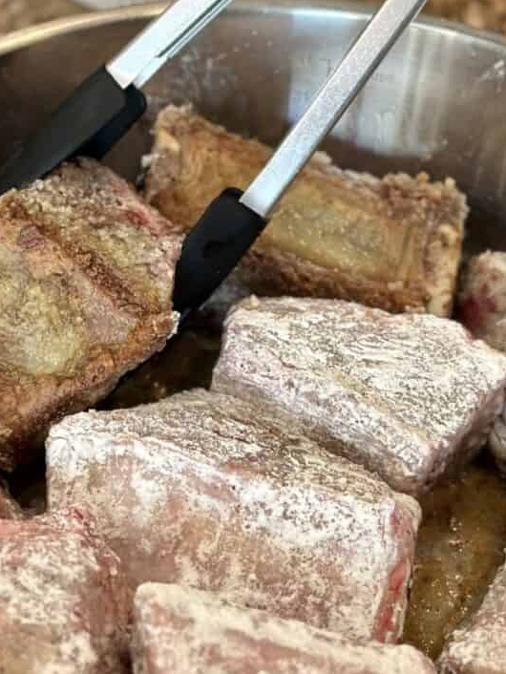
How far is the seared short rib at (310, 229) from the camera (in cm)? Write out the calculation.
Edges: (141, 178), (458, 268)
Real size ≈ 10.0 cm
Size in the image = √((458 - 141)² + (268 - 178)²) = 330 px
Focal length ≈ 1180 px
Distance = focal length × real size / size in the image = 1180 × 10.0 / 330 = 35.8 cm
